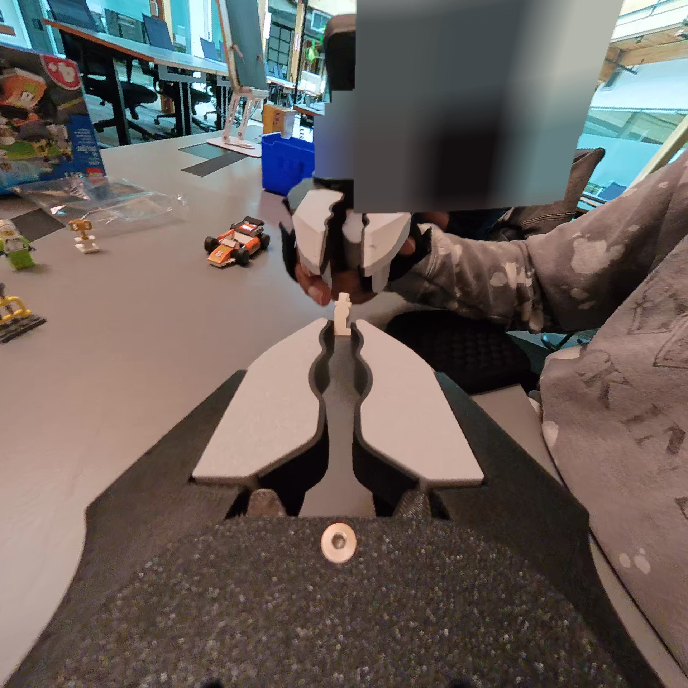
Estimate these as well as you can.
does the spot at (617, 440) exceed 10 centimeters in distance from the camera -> yes
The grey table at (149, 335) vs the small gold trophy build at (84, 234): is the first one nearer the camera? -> yes
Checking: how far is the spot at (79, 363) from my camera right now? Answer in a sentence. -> The depth is 22 centimeters.
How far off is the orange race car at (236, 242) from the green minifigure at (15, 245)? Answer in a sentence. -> They're about 20 centimeters apart.
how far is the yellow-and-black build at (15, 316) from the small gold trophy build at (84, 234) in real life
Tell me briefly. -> roughly 13 centimeters
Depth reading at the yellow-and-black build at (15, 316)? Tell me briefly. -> 23 centimeters, roughly.
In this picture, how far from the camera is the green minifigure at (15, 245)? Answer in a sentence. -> It's 26 centimeters away.
